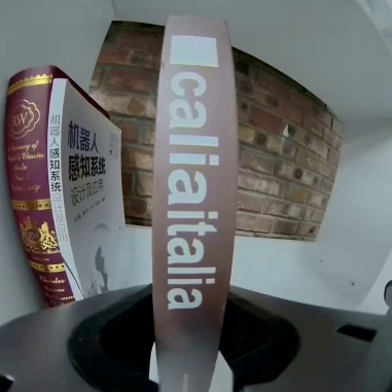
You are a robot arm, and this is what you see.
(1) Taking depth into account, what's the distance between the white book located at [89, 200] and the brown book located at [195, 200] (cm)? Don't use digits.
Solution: Thirteen centimetres
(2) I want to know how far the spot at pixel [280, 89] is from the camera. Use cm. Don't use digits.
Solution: Thirty-nine centimetres
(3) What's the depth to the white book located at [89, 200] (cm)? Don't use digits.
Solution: Fourteen centimetres
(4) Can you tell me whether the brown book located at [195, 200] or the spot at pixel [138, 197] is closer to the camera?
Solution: The brown book located at [195, 200]
